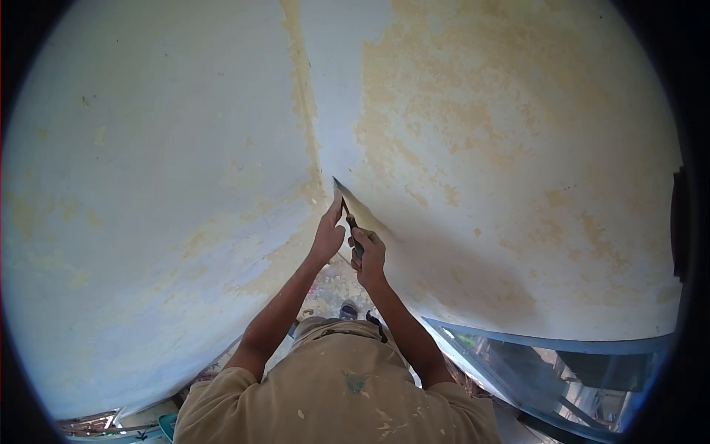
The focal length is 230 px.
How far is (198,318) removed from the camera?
1.811ft

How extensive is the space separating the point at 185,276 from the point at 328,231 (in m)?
0.310

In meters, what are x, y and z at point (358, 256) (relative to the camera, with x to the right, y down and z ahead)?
(0.033, 0.064, 0.455)

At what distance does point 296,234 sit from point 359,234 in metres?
0.313

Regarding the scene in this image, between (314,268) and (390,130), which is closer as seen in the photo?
(390,130)

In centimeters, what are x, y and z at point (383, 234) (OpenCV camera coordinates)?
(9.6, 2.4, 52.5)

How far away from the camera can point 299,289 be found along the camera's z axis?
394mm

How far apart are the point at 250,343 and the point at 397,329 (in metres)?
0.281

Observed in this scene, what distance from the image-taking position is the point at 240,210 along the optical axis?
399 mm

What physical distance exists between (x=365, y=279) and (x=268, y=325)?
0.205 meters

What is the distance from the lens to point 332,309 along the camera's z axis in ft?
4.479

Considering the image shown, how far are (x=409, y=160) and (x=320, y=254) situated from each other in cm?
23.4

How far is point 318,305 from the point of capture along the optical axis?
136.6cm

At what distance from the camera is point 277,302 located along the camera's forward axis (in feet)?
1.248

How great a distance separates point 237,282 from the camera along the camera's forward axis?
62.1cm

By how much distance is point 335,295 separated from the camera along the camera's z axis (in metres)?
1.376

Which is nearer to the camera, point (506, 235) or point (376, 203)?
point (506, 235)

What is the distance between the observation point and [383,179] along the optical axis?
33.4 cm

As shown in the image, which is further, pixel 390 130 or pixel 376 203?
pixel 376 203

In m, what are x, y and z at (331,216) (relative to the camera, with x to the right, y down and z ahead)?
(-0.021, -0.014, 0.432)

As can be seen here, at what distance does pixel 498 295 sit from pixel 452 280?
4.42 inches
